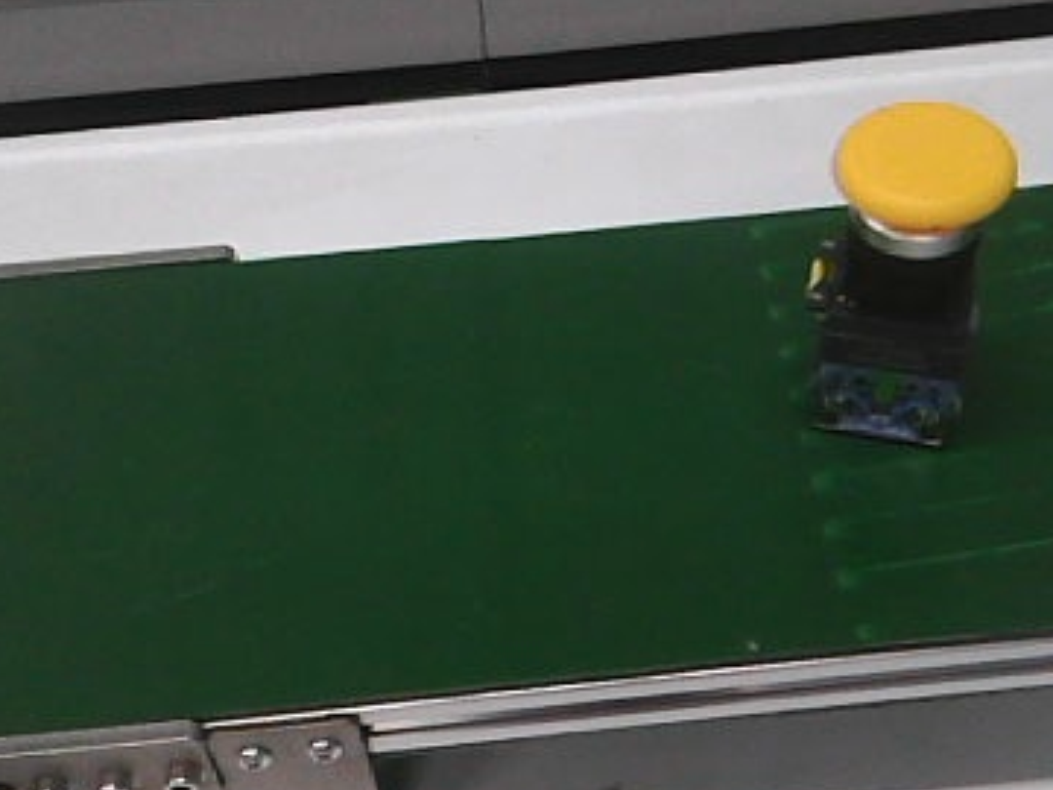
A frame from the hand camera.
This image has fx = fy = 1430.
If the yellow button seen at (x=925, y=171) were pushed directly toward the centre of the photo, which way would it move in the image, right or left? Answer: Left
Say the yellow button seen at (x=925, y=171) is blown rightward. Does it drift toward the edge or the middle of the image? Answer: The edge
